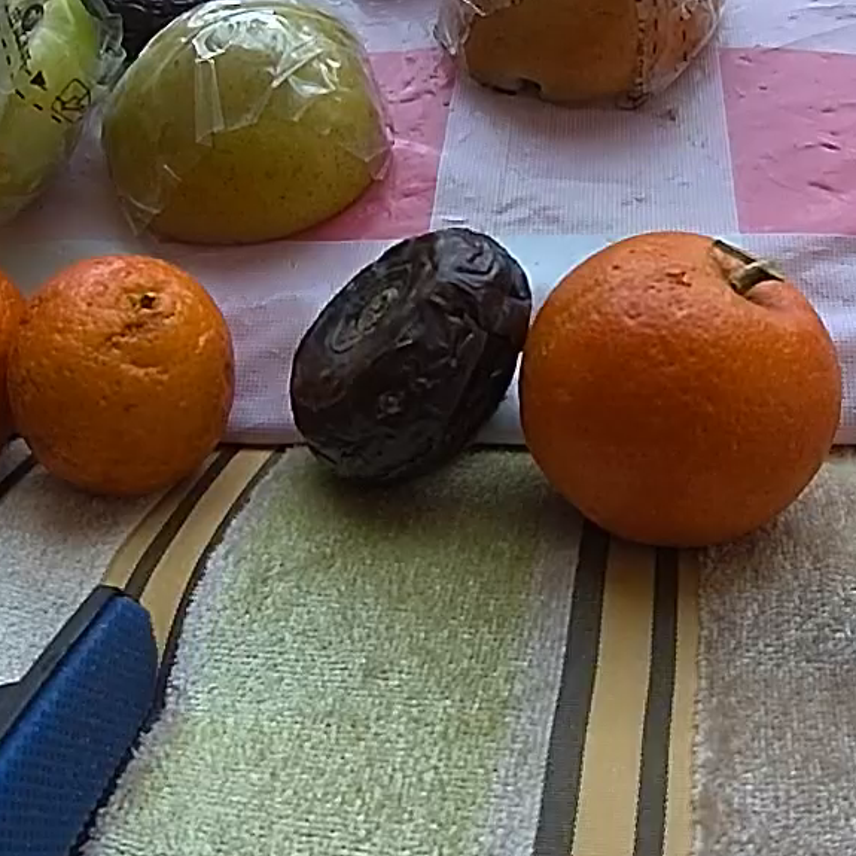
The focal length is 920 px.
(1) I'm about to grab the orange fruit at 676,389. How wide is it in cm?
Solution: 4.1
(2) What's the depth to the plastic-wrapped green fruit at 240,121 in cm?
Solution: 15.9
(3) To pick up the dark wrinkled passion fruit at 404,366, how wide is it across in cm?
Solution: 3.9
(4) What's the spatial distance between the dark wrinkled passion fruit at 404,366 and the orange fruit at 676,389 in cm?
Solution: 3.7
